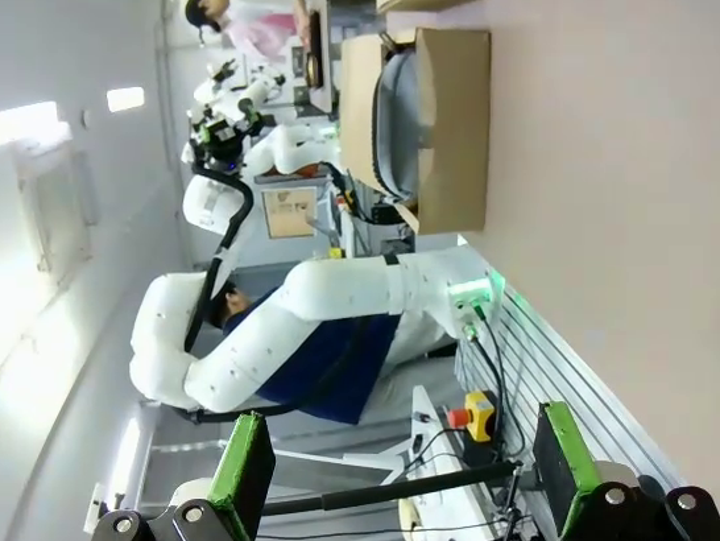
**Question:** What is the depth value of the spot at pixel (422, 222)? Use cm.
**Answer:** Around 56.1 centimeters.

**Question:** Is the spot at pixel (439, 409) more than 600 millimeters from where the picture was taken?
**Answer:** yes

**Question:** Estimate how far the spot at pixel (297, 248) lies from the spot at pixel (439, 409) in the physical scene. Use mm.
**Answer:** They're about 4018 millimeters apart.

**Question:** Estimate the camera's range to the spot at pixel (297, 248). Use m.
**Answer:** Depth: 4.955 meters.

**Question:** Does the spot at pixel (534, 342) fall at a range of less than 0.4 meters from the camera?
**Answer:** no

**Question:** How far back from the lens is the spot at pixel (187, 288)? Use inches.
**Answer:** It's 37.7 inches away.

